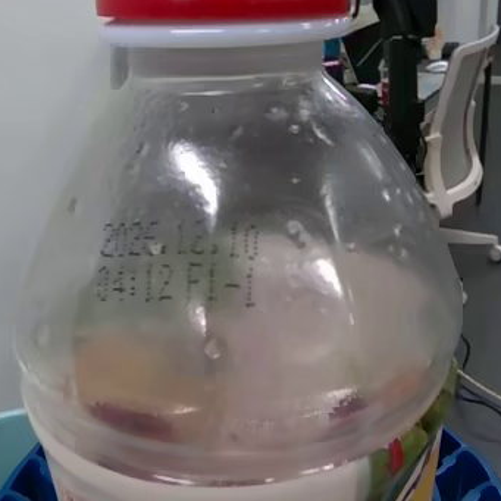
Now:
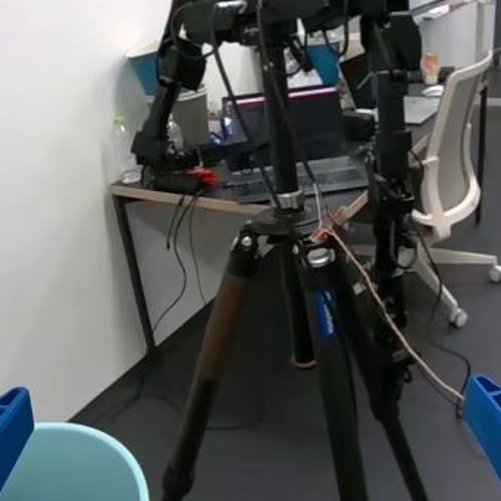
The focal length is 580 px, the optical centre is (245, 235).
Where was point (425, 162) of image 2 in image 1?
[428, 138]
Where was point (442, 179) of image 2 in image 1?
[445, 157]
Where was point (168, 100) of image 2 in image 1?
moved
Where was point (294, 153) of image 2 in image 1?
moved
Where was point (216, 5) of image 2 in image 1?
moved
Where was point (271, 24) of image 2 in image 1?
moved
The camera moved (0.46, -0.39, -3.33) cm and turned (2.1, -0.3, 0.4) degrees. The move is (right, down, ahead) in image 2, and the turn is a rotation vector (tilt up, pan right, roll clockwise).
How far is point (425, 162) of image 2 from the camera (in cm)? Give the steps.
In image 1: (428, 138)
Lens distortion: small
With the camera's turn undone = (428, 138) rotated by (-2.1, 0.3, -0.4) degrees = (430, 158)
Disparity in x = 430 - 425 = 5 px, too small to triangulate
Depth by eye ≈ 192.0 cm
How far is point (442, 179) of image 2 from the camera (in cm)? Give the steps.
In image 1: (445, 157)
Lens distortion: small
With the camera's turn undone = (445, 157) rotated by (-2.1, 0.3, -0.4) degrees = (447, 177)
Disparity in x = 447 - 442 = 5 px, too small to triangulate
Depth by eye ≈ 205.8 cm
